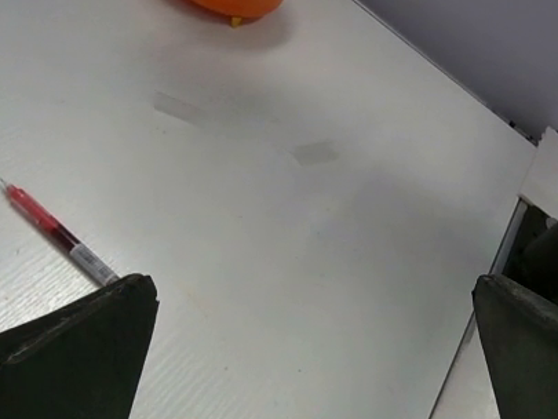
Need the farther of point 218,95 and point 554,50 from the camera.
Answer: point 554,50
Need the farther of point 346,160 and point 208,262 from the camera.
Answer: point 346,160
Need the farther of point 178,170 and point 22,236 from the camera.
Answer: point 178,170
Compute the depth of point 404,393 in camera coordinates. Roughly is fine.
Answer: approx. 37 centimetres
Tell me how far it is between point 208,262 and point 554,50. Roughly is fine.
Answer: approx. 55 centimetres
